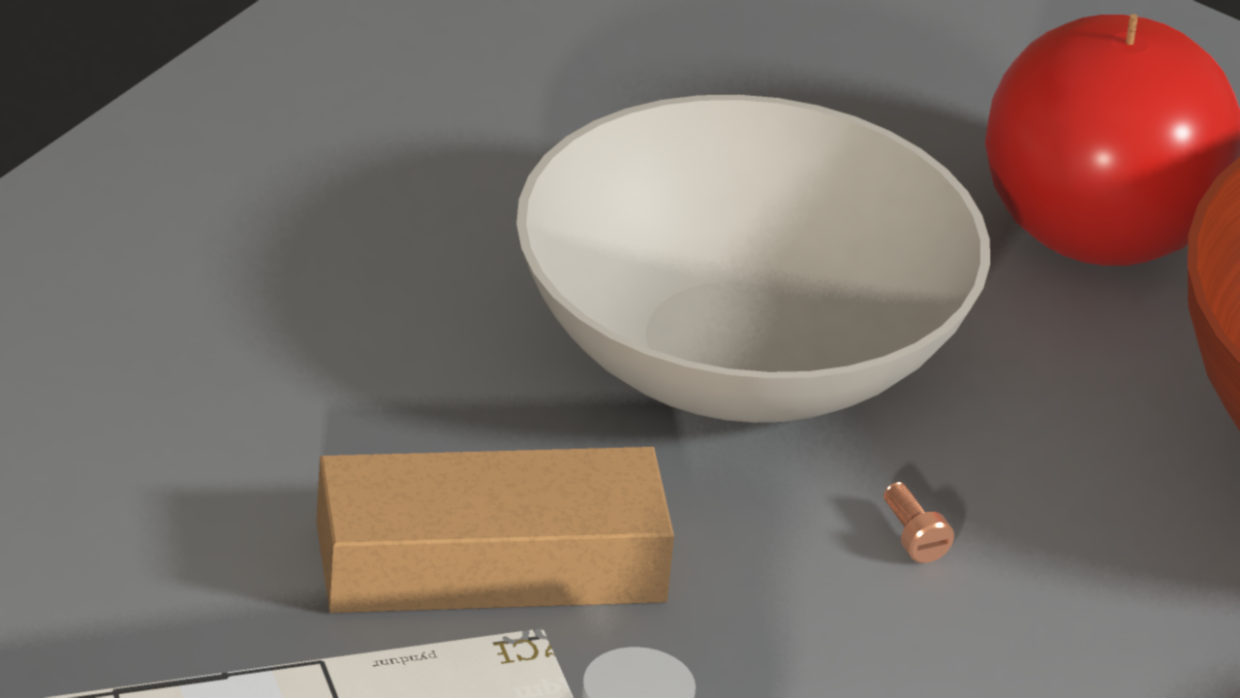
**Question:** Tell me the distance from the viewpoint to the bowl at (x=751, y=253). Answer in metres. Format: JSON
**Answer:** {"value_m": 1.81}

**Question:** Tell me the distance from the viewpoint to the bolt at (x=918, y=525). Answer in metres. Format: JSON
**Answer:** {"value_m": 1.69}

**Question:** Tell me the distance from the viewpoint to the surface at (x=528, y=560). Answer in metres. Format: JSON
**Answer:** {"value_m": 1.66}

